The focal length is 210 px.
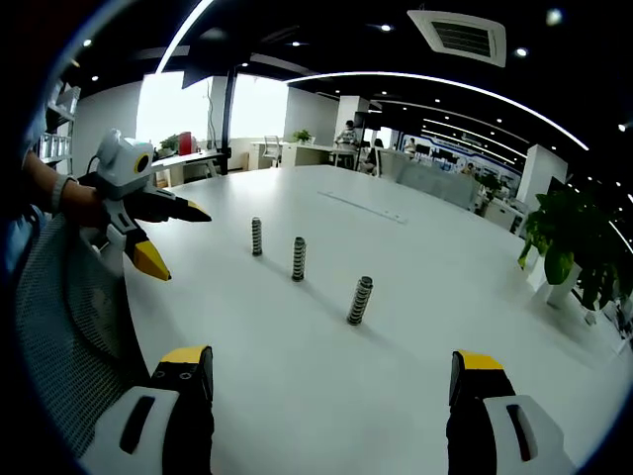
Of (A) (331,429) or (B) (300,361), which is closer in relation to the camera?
(A) (331,429)

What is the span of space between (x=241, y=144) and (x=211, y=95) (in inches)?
57.69

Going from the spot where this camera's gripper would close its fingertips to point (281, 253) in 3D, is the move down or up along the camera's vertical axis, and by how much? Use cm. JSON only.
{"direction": "up", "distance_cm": 6.1}

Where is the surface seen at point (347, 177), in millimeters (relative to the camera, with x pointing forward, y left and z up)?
(973, -104, 367)

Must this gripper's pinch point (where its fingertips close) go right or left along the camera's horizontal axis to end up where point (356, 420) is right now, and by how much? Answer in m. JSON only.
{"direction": "right", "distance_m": 0.020}

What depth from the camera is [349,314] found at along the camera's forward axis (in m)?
0.22

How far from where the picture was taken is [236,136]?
3889 millimetres

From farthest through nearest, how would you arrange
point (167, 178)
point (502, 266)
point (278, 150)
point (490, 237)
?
point (278, 150), point (167, 178), point (490, 237), point (502, 266)

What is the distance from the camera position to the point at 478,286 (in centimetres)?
31.1

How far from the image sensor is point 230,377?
14.4 centimetres

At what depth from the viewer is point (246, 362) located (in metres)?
0.16

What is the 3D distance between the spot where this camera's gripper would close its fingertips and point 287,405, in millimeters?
69

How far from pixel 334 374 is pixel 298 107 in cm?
588.7

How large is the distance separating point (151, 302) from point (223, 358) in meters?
0.13

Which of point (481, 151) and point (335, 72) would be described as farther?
point (481, 151)

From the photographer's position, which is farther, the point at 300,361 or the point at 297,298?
the point at 297,298

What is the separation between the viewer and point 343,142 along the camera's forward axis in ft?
12.81

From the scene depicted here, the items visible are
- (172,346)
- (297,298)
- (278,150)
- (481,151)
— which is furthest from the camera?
(481,151)

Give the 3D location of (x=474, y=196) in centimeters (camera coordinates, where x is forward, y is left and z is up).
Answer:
(92.1, -81.8, 31.3)

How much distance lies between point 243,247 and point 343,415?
0.28m

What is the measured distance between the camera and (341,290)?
26.7 cm

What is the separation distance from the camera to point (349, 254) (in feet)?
1.14

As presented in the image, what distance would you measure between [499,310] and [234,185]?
2.618ft

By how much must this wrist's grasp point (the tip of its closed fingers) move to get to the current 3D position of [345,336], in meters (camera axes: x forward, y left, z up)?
(0.079, -0.016, -0.025)

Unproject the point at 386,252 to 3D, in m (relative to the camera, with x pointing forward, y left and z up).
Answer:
(0.371, -0.109, 0.000)

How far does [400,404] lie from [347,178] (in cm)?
94.8

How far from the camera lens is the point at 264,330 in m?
0.20
